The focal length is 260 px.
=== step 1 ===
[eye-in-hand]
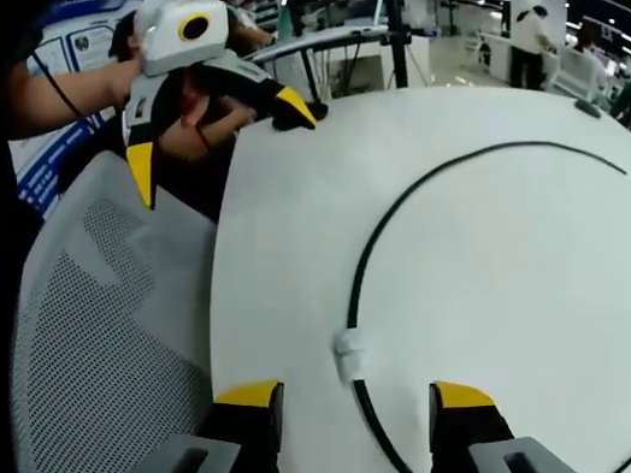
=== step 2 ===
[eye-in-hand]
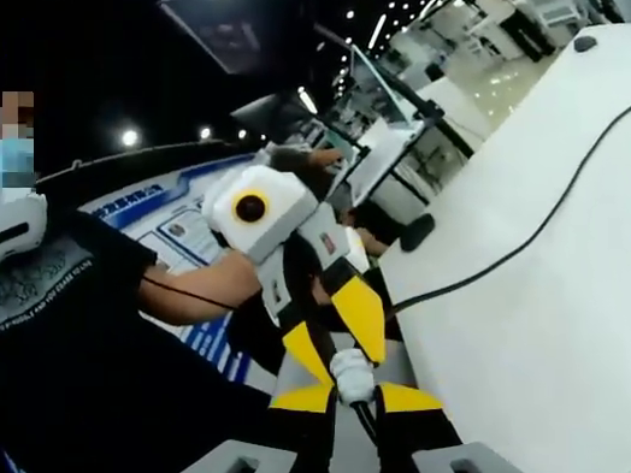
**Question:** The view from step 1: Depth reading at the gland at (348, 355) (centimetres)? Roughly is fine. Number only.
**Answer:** 14

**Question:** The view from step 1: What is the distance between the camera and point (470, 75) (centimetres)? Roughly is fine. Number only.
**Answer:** 268

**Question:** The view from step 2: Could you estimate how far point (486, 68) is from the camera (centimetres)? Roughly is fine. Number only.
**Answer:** 279

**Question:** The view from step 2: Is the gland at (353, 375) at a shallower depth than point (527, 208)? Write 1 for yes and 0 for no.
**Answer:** 1

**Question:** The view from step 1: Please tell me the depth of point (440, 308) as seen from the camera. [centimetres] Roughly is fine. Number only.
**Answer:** 16

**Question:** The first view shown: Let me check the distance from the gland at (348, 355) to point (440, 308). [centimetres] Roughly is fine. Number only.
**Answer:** 7

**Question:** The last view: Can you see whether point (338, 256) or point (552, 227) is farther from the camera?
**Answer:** point (552, 227)

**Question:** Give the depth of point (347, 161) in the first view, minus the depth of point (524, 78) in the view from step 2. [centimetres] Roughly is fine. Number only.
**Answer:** -145

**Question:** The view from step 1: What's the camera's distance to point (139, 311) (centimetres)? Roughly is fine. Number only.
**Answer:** 18

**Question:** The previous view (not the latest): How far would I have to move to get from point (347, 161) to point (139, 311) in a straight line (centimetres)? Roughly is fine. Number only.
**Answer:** 28

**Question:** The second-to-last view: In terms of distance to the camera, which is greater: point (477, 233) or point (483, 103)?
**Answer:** point (483, 103)

